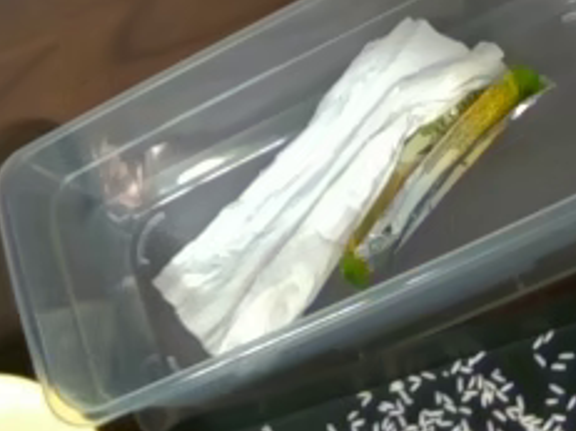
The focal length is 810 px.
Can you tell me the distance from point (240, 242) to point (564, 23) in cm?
20.0

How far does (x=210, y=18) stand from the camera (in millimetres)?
482

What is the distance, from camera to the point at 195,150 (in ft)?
1.44

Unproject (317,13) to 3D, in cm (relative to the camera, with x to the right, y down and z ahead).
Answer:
(1.4, -9.1, 36.1)

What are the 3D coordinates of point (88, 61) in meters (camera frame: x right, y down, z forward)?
(-0.124, -0.096, 0.502)

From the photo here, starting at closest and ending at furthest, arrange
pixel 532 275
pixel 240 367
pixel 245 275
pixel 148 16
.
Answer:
pixel 240 367
pixel 532 275
pixel 245 275
pixel 148 16

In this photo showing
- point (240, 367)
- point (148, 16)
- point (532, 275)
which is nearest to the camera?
point (240, 367)

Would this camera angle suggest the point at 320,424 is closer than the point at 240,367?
No

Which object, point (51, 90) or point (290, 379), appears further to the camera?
point (51, 90)

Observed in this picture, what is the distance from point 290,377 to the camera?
408 mm

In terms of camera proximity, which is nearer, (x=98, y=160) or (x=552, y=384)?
(x=552, y=384)

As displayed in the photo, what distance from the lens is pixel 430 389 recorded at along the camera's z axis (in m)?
0.39

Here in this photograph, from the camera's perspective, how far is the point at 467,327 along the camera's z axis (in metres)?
0.39

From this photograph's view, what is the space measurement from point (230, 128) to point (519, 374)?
191 millimetres

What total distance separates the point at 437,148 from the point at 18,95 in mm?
275

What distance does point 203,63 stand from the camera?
0.37 m

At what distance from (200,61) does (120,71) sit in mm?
138

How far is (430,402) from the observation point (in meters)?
0.39

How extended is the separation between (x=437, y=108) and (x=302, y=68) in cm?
6.8

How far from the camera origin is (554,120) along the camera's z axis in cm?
39.9

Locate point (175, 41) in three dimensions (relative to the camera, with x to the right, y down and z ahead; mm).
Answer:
(-67, -105, 486)

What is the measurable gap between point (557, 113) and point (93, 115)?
0.736 feet

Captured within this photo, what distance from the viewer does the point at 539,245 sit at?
1.174ft
